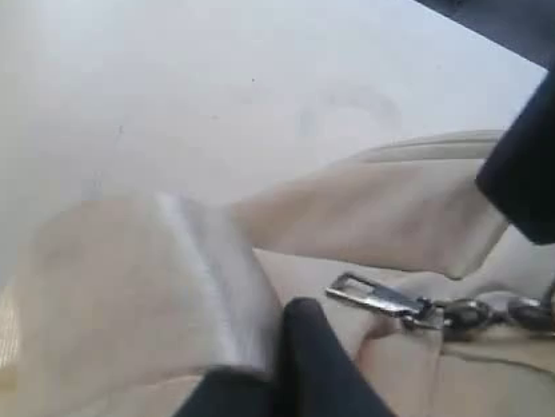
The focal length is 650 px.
Q1. the depth at the spot at (239,157) (centimetres)? Number only.
A1. 44.9

Q2. i need the depth for the spot at (324,258)
Answer in centimetres. Number only.
A2. 35.7

Q3. Camera distance of the spot at (478,54) (centimetres)? Number only.
A3. 58.2

